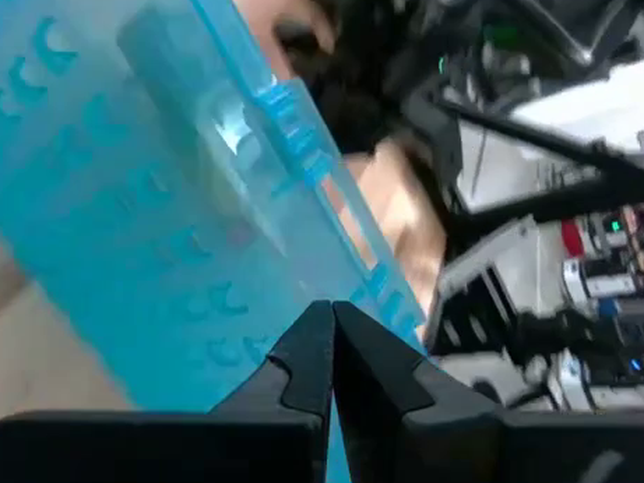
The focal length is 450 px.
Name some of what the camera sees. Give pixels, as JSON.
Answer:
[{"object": "teal lid", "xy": [315, 292]}]

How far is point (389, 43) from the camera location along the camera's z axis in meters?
0.32

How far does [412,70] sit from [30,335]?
270 millimetres

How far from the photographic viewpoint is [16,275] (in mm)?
193

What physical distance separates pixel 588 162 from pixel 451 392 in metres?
0.56

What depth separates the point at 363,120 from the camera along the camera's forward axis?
0.34m

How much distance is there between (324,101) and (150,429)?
33.5cm

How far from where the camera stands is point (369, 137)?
34.6cm

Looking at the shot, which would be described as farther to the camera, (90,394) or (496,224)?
(496,224)

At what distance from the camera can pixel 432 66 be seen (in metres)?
0.30

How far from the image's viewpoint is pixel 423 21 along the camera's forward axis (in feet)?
1.00

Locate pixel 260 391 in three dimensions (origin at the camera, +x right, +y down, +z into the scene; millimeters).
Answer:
(-9, 21, 62)

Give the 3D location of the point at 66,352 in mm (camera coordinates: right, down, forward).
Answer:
(-119, 52, 202)

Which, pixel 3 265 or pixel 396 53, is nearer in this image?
pixel 3 265

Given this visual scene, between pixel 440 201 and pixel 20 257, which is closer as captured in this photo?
pixel 20 257

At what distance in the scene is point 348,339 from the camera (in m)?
0.08

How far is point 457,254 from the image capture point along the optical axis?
62.5 cm
